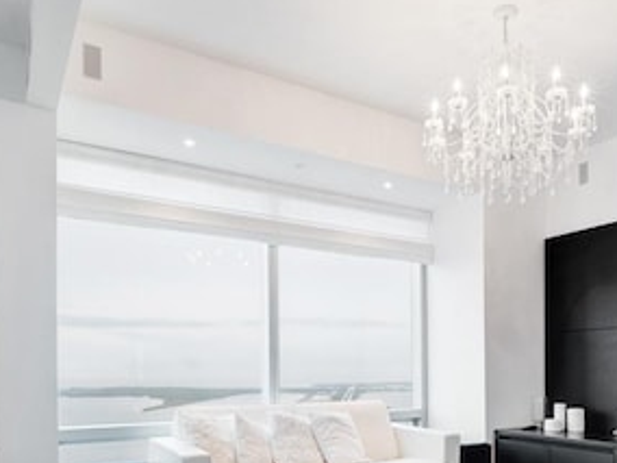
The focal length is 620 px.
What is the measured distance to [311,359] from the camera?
16.3 feet

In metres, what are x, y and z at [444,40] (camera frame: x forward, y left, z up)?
(3.43, -0.76, 1.02)

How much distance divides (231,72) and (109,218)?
128 centimetres

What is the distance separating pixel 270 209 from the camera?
4.97 meters

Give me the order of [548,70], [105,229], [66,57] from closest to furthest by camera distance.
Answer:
[66,57] → [548,70] → [105,229]

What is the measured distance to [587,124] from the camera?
299 cm

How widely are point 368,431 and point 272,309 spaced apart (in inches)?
47.2

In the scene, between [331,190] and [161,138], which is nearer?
[161,138]

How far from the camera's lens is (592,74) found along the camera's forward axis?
3.69 m

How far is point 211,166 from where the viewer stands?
474cm

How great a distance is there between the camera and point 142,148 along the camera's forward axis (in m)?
4.46

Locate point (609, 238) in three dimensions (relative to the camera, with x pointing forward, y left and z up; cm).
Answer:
(441, -228, -5)

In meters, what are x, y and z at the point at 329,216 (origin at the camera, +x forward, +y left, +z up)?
(5.19, -0.20, 0.10)

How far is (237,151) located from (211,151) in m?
0.19

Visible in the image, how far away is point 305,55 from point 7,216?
1.80 metres

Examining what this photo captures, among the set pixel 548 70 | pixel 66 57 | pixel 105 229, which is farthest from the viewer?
pixel 105 229

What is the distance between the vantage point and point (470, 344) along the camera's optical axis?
4797 millimetres

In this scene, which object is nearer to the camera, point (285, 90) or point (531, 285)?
point (285, 90)

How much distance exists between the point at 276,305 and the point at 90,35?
2211mm

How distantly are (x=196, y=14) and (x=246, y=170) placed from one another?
1.48 metres

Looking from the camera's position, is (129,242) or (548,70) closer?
(548,70)

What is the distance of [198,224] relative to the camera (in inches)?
183

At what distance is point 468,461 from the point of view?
171 inches
